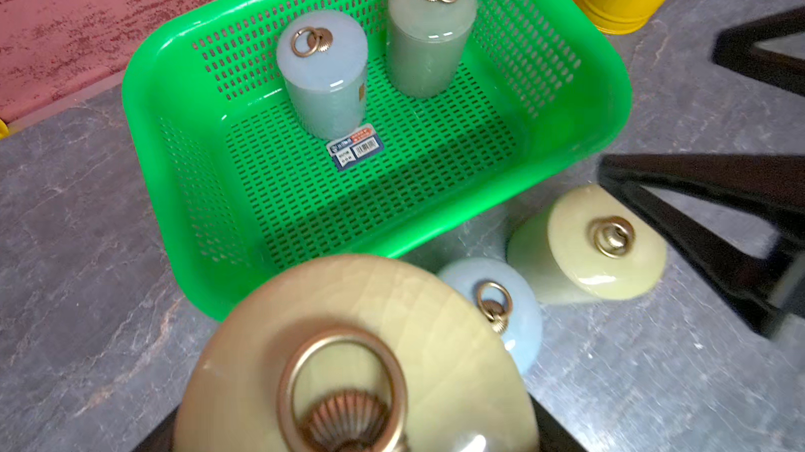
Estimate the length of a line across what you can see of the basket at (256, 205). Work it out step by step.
Real span ≈ 37.4 cm
Edge pixels: (149, 194), (580, 12)
Span in pixels = sqrt((580 - 149)^2 + (194 - 12)^2) = 468 px
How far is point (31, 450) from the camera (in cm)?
29.2
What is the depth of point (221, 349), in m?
0.070
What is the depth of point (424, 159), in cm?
35.5
